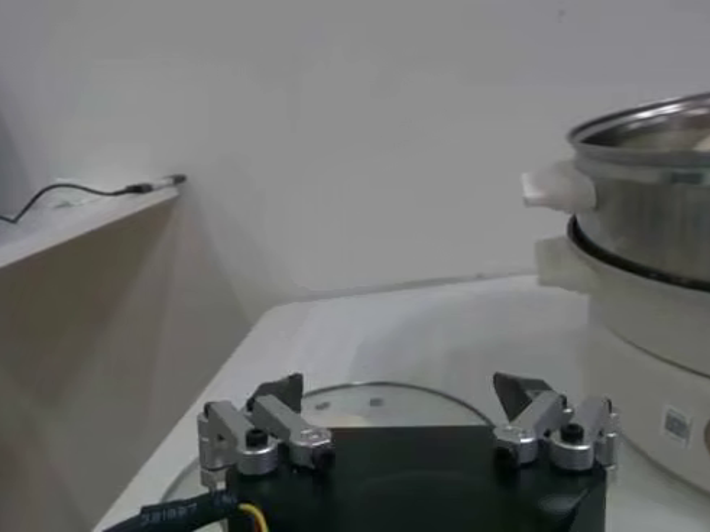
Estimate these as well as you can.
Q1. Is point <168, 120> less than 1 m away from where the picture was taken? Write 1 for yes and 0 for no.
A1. 1

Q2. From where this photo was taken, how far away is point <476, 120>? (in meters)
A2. 0.609 m.

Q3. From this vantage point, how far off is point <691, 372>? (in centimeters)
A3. It's 26.6 cm away.

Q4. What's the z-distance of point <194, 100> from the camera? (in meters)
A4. I'd say 0.672 m.

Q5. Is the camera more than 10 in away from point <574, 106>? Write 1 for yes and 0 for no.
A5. 1

